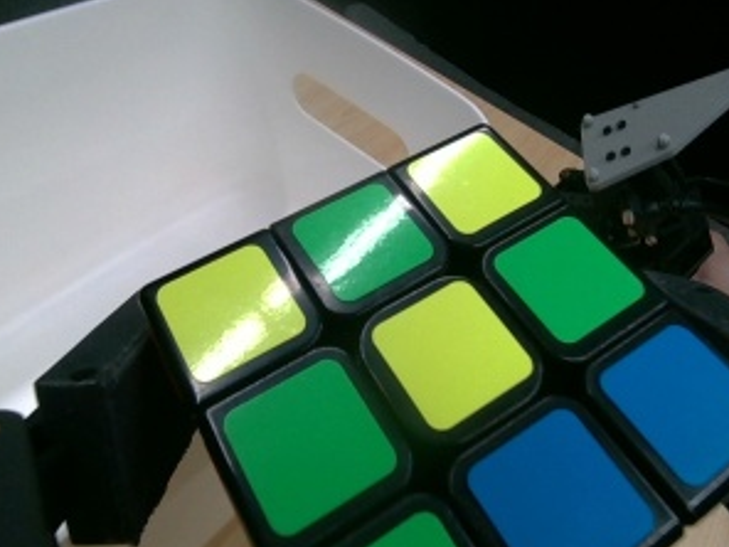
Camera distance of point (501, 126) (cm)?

47.9 cm

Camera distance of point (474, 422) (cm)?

6.4 cm

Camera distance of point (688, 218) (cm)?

26.8 cm

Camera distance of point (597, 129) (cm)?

28.3 cm

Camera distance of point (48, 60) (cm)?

23.3 cm

